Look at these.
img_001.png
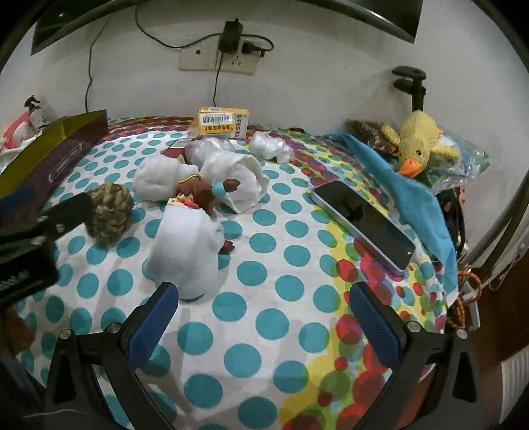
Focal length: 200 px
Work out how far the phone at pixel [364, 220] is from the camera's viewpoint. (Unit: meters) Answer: ~0.225 metres
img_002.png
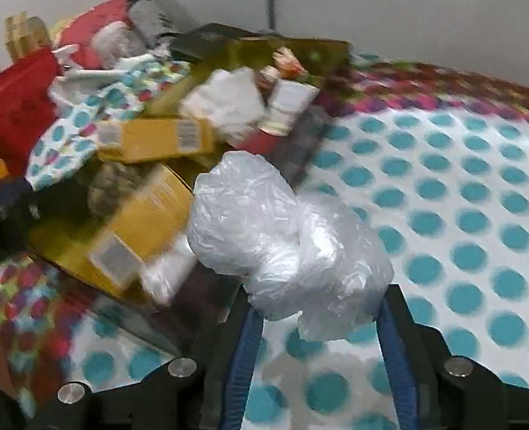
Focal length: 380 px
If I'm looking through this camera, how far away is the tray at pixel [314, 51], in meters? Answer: ~0.395 metres
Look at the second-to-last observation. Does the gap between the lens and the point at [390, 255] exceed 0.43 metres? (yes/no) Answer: no
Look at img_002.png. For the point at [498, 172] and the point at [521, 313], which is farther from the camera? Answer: the point at [498, 172]
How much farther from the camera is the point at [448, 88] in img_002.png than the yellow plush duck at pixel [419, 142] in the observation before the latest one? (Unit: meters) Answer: 0.120 metres
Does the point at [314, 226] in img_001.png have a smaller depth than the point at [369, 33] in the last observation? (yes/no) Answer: yes
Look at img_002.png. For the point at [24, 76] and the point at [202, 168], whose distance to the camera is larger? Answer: the point at [24, 76]
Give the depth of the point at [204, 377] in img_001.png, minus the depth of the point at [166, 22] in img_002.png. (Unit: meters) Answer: -0.496 metres
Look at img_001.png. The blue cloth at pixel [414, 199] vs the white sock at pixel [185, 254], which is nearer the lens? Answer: the white sock
